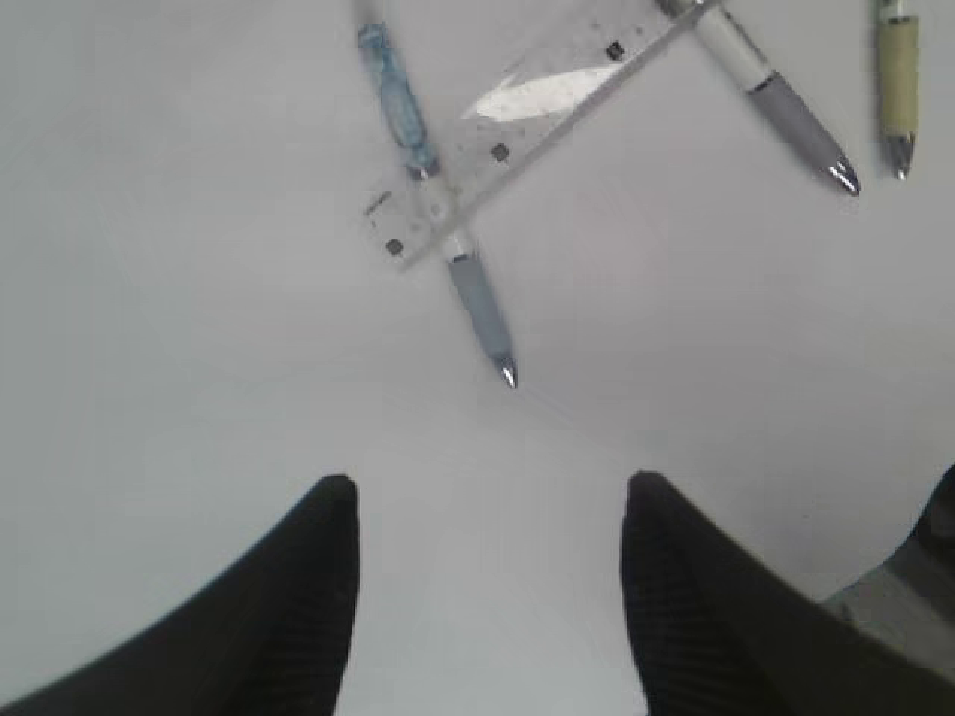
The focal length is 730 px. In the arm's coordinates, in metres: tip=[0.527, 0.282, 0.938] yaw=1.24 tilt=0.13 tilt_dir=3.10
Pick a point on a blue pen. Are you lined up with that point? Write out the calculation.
Blue pen: at (481, 297)
Spot straight below the gripper: (503, 316)
Gap right in the image ≈ -0.008 m
Gap up in the image ≈ 0.008 m
Image right, in the arm's axes = (cos(yaw), sin(yaw)) = (cos(1.24), sin(1.24)) = (0.325, 0.946)
Image up, in the arm's axes = (-sin(yaw), cos(yaw)) = (-0.946, 0.325)
Move = gap right · image right + gap up · image up = -0.008 · (0.325, 0.946) + 0.008 · (-0.946, 0.325) = (-0.010, -0.005) m
Goal = tip + move = (0.527, 0.282) + (-0.010, -0.005) = (0.517, 0.277) m
Length of the move = √((-0.010)² + (-0.005)²) = 0.011 m
Lined up (within 0.02 m)? 0.011 < 0.02, so yes
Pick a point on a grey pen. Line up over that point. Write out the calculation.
Grey pen: at (776, 102)
Spot straight below the gripper: (503, 316)
Gap right in the image ≈ 0.093 m
Gap up in the image ≈ 0.076 m
Image right, in the arm's axes = (cos(yaw), sin(yaw)) = (cos(1.24), sin(1.24)) = (0.325, 0.946)
Image up, in the arm's axes = (-sin(yaw), cos(yaw)) = (-0.946, 0.325)
Move = gap right · image right + gap up · image up = 0.093 · (0.325, 0.946) + 0.076 · (-0.946, 0.325) = (-0.042, 0.113) m
Goal = tip + move = (0.527, 0.282) + (-0.042, 0.113) = (0.485, 0.395) m
Length of the move = √((-0.042)² + 0.113²) = 0.121 m
Lined up before the move (within 0.02 m)? 0.121 ≥ 0.02, so no
